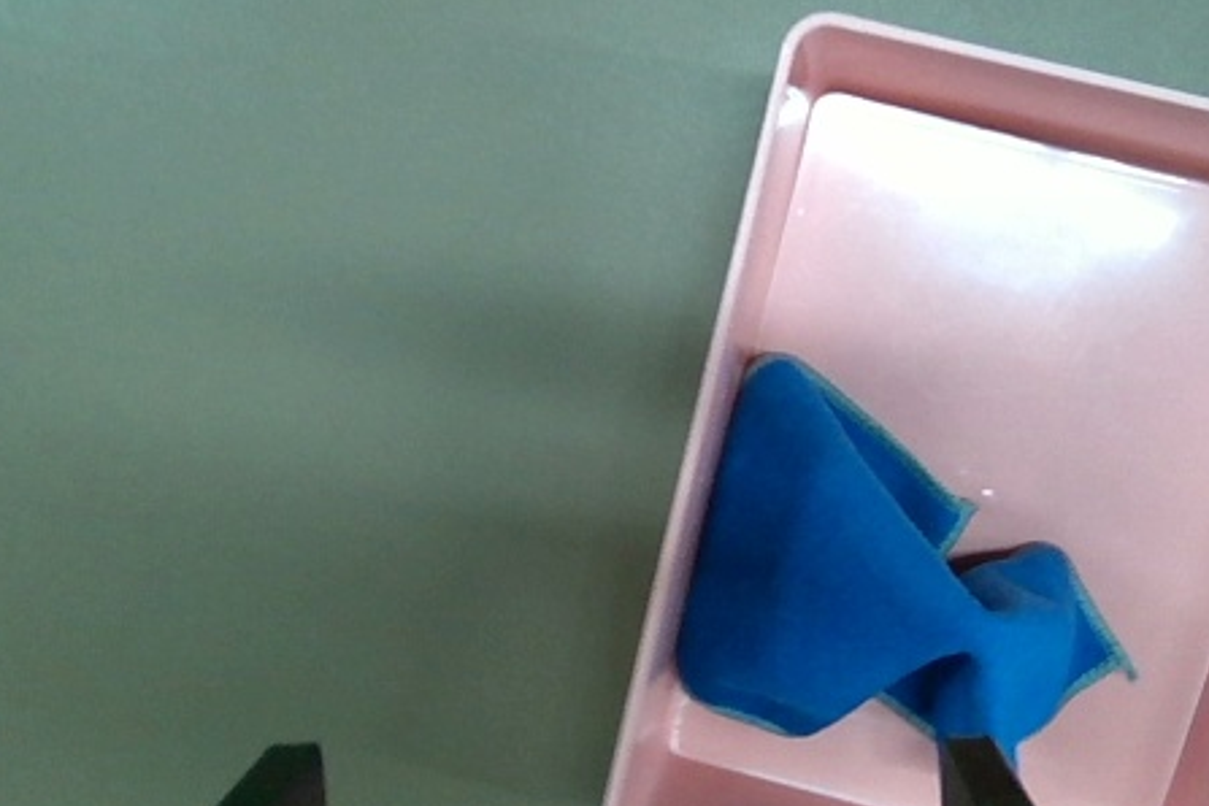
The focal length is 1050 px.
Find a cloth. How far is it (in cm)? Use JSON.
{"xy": [828, 604], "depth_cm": 37.9}
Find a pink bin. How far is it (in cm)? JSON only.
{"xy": [1202, 339], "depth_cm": 42.3}
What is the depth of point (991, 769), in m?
0.135
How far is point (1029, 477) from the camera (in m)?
0.439
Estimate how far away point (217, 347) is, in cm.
46.8
